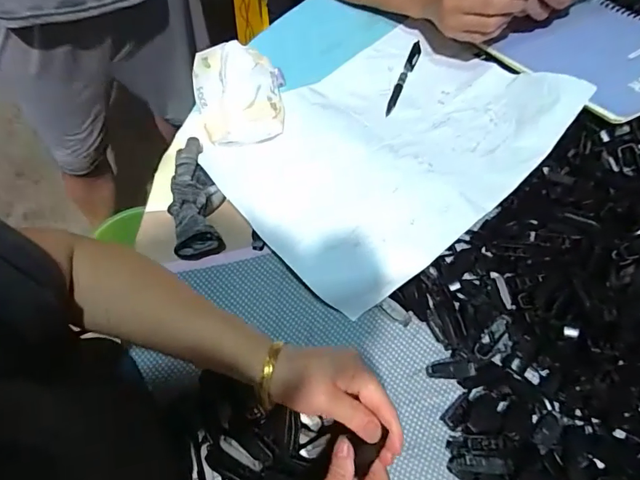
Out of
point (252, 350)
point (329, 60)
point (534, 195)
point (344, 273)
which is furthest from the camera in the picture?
point (329, 60)

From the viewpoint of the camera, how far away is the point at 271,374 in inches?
13.47

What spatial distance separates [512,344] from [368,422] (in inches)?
9.67

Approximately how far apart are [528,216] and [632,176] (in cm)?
10.9

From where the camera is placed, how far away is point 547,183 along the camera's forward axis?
21.89 inches

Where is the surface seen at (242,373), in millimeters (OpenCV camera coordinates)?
(-62, 106, 349)

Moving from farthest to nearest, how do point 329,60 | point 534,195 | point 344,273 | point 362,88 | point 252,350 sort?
point 329,60 > point 362,88 > point 534,195 > point 344,273 > point 252,350

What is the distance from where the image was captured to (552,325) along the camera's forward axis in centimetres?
50.1

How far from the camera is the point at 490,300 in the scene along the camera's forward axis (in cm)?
51.6

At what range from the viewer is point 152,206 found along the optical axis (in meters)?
0.570

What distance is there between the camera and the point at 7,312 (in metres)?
0.260

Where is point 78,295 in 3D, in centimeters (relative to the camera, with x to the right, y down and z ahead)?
(-19.7, 4.5, 34.7)

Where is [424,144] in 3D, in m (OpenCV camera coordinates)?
(0.132, -0.122, 0.585)

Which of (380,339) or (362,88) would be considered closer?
(380,339)

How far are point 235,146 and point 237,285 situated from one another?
184 millimetres

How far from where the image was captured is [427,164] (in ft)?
1.848

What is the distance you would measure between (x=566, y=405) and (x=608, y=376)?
0.165 feet

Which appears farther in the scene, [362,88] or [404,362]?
[362,88]

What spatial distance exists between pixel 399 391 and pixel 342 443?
0.169 metres

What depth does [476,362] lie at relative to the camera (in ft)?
1.615

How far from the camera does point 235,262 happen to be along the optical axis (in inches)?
21.24

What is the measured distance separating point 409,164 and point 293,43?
293 millimetres

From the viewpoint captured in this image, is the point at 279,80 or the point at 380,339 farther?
the point at 279,80
